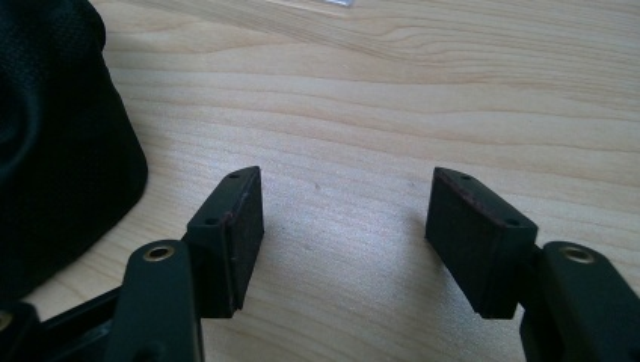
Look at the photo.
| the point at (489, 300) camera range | 2.8 inches. |
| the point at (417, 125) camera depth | 5.2 inches. |
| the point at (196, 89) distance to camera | 5.5 inches. |
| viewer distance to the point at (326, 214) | 4.5 inches. |
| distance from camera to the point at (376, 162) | 4.9 inches. |
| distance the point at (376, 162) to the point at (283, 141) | 1.5 inches. |
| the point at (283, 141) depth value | 5.1 inches. |
